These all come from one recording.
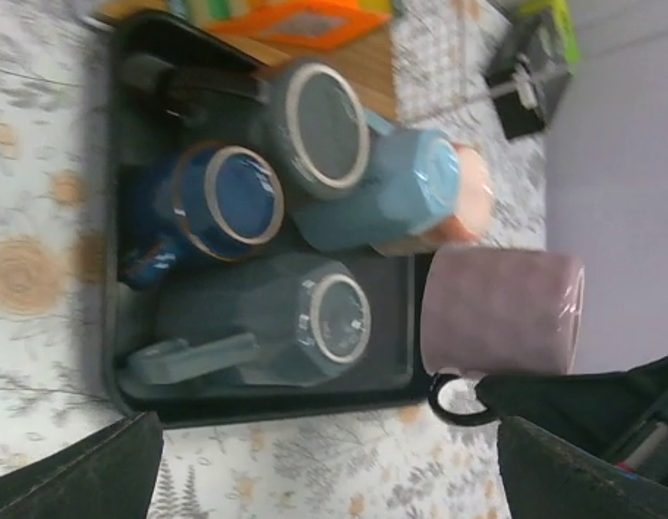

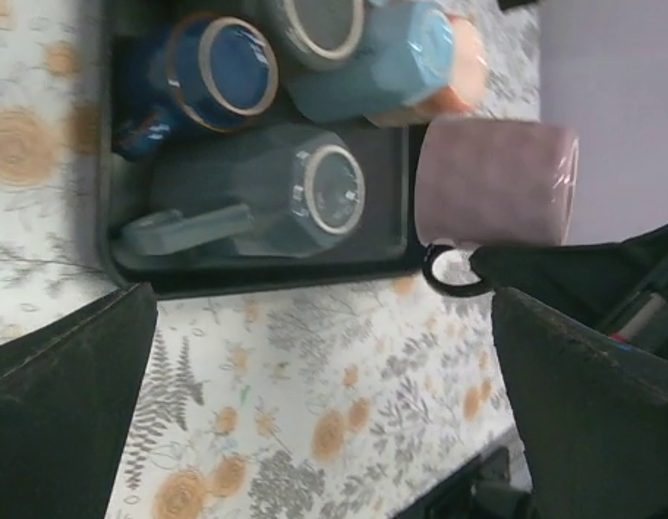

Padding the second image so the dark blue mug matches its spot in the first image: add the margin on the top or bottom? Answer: top
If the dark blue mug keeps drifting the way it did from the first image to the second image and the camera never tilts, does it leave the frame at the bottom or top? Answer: top
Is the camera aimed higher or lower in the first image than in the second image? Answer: higher
